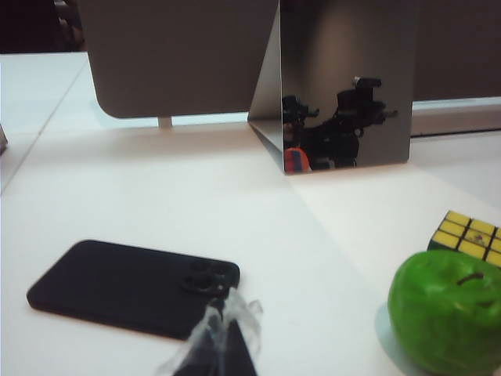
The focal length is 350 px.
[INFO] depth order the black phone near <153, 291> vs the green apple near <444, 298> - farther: black phone
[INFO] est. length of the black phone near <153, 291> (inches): 5.8
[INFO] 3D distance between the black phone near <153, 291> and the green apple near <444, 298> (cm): 21.3
